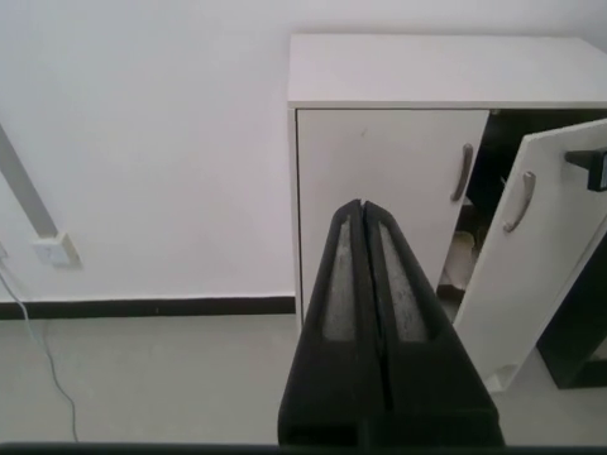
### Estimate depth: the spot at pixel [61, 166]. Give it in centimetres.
100.5 centimetres or so.

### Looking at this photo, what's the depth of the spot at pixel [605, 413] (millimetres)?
It's roughly 1109 millimetres from the lens.

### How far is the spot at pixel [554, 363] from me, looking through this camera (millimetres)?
1149 millimetres from the camera.

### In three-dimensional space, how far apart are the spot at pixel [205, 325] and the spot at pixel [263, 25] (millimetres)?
Looks like 907 millimetres.

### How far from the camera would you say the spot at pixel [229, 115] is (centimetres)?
Roughly 92.0 centimetres.

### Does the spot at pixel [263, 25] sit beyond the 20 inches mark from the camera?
Yes

